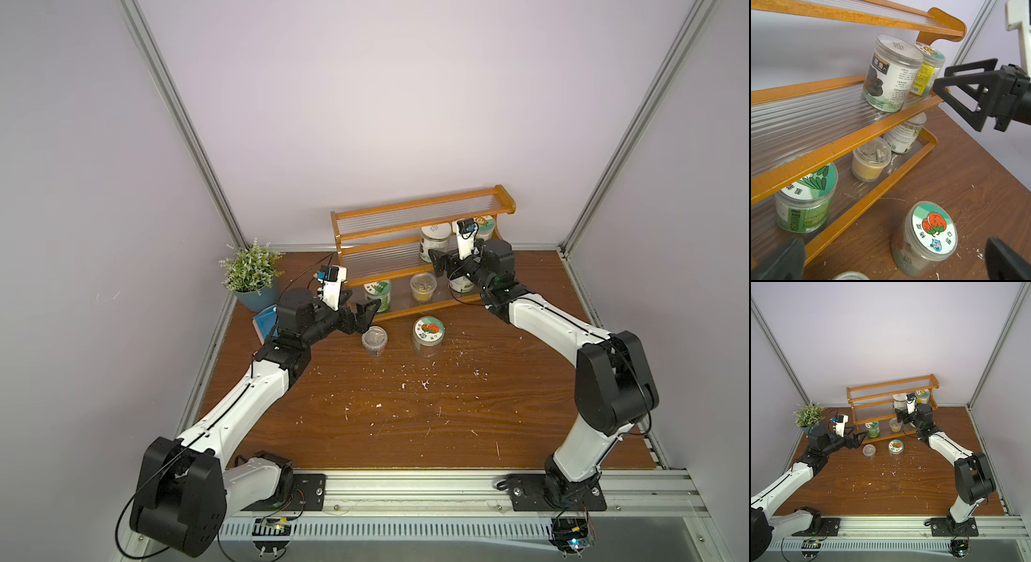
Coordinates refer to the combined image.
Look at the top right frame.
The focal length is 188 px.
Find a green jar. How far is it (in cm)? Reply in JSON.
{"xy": [803, 208], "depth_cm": 24.6}
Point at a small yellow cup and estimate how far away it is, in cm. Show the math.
Location: (869, 163)
Edge pixels: (852, 171), (890, 149)
Span in pixels = √((890 − 852)² + (171 − 149)²) = 44 px
Actual span ≈ 8.9 cm
Distance = focal length × actual span / span in pixels = 188 × 8.9 / 44 = 38.0 cm
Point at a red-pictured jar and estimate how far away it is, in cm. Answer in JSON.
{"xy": [928, 237], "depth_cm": 27.6}
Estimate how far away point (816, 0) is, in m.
0.200
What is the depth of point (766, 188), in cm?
16.9
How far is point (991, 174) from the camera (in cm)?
59.0
